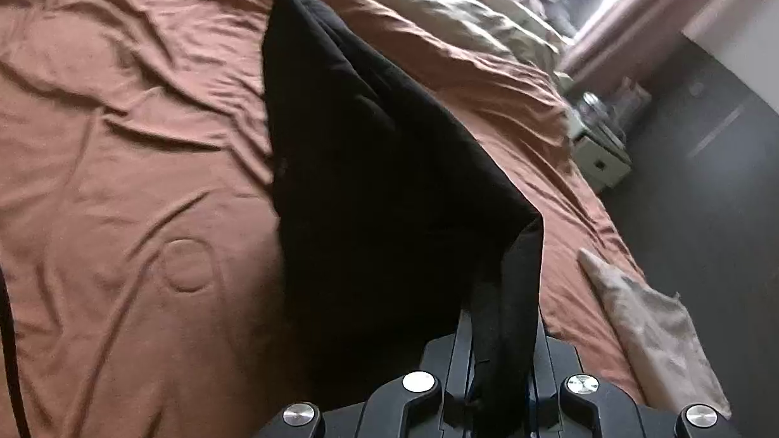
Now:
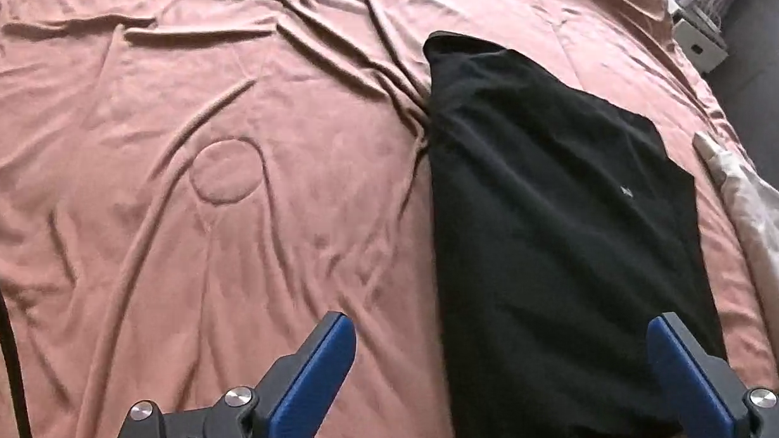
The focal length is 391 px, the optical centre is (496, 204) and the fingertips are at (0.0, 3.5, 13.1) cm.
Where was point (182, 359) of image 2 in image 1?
[150, 405]
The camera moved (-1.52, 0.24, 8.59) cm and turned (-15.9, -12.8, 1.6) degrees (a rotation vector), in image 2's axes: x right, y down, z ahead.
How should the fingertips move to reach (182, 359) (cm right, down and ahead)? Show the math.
Same point in image 1: (150, 405)
Lens distortion: too large to triangulate
Depth by eye ≈ 14.4 cm
Right of the camera ≈ -16.6 cm
Down from the camera ≈ 8.2 cm
From the fingertips = (right, down, depth) - fingertips = (-16.6, 8.2, 14.4) - (0.0, 3.5, 13.1) = (-16.6, 4.7, 1.3) cm
Between the fingers? no
